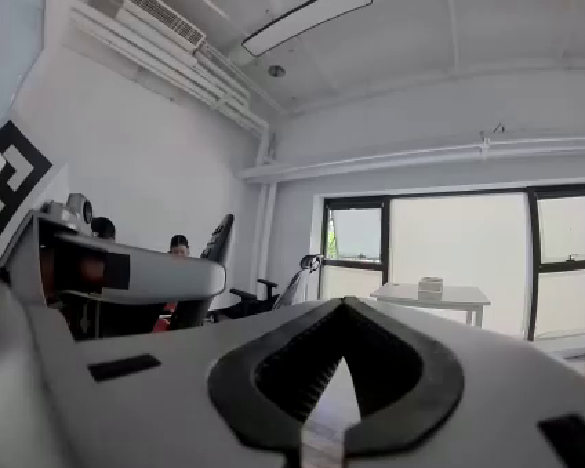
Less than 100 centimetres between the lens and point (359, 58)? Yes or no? no
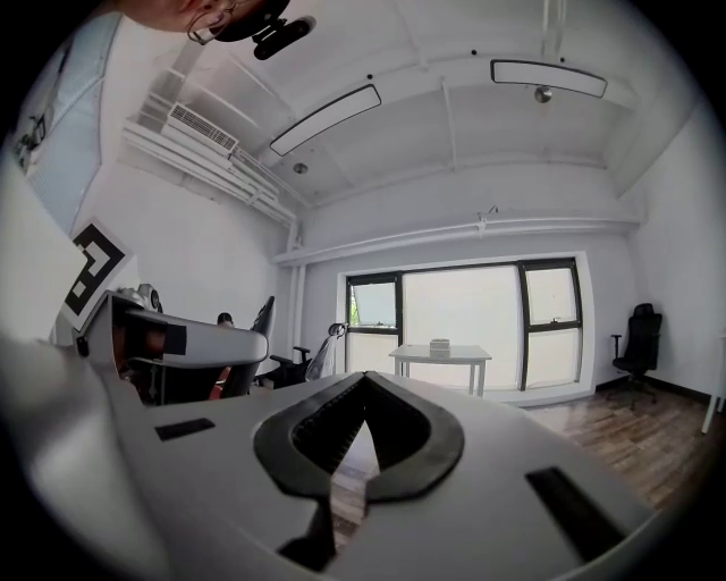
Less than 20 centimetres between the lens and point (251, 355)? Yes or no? yes
